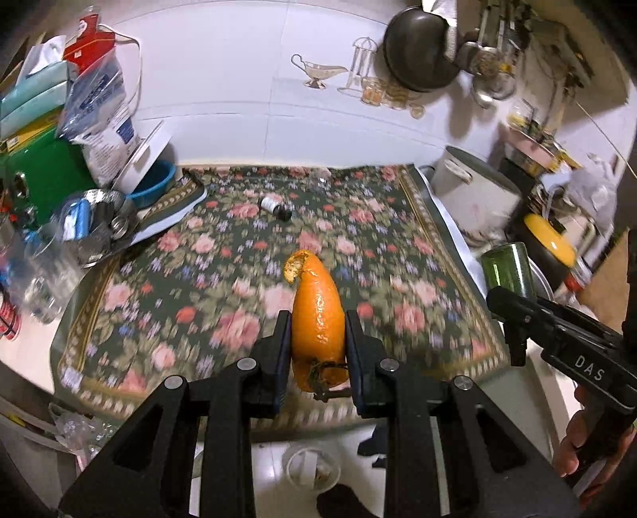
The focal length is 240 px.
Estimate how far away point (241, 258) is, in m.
0.367
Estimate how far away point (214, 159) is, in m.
0.501
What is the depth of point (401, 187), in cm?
58.2
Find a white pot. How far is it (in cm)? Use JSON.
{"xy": [474, 195], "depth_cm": 44.3}
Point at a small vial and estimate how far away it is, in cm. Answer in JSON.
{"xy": [275, 207], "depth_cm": 45.3}
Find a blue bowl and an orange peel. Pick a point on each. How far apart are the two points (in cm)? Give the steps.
Blue bowl: pixel (157, 185), depth ≈ 38.5 cm
Orange peel: pixel (317, 319), depth ≈ 10.0 cm
Difference across the image ≈ 35.3 cm
Depth difference = 38.5 − 10.0 = 28.5 cm
Straight-line distance = √(difference across the image² + depth difference²) = √(35.3² + 28.5²) = 45.4 cm
